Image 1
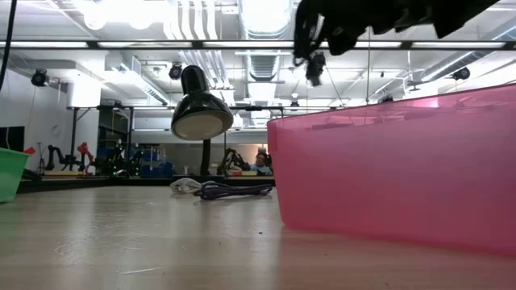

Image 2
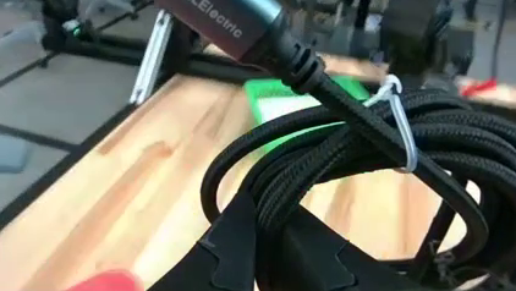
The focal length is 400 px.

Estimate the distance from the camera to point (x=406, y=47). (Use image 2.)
54.8 centimeters
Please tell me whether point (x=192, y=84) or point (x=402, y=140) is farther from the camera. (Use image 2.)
point (x=192, y=84)
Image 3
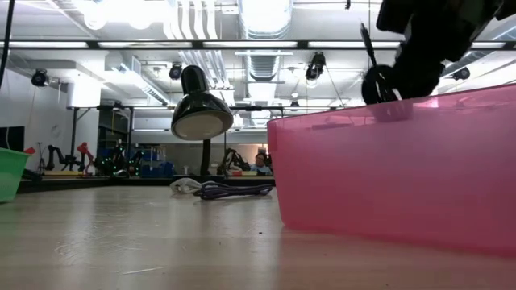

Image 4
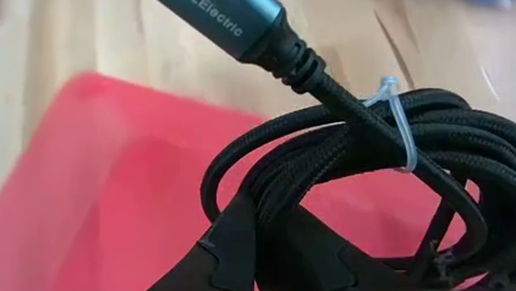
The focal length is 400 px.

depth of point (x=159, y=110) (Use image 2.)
57.0 centimeters
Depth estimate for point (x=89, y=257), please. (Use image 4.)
26.2 centimeters
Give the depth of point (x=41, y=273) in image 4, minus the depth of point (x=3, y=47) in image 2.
-246.3 centimeters
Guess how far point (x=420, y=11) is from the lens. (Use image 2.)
51.1 centimeters
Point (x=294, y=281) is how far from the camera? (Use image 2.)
7.5 centimeters
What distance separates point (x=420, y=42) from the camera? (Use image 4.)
26.3 centimeters
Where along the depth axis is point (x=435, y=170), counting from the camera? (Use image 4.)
9.4 centimeters
